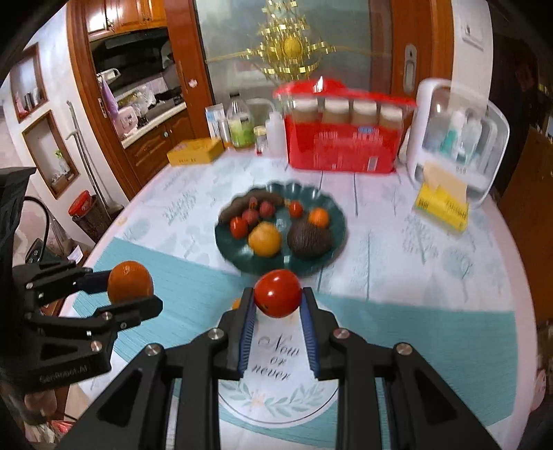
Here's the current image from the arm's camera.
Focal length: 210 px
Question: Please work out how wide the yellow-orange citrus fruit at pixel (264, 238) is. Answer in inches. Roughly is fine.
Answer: 2

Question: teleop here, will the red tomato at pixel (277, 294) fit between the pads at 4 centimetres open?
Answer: yes

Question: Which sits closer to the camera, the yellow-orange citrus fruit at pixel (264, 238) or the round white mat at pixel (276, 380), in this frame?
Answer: round white mat

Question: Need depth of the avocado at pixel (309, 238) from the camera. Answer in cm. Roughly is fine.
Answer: 32

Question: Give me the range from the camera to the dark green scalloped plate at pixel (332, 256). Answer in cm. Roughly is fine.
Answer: 36

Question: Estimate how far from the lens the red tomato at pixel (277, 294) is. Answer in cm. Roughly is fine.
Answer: 11

